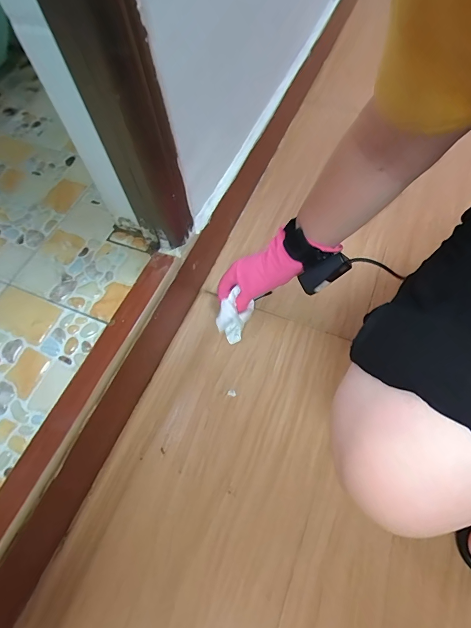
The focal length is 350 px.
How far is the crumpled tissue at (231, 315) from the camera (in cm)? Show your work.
Edges: (239, 287), (219, 332)
True size ~ 8.1 cm
Size in pixels = sqrt((239 - 219)**2 + (332 - 287)**2) = 49 px
Depth = focal length * true size / size in pixels = 350 * 8.1 / 49 = 57.9 cm
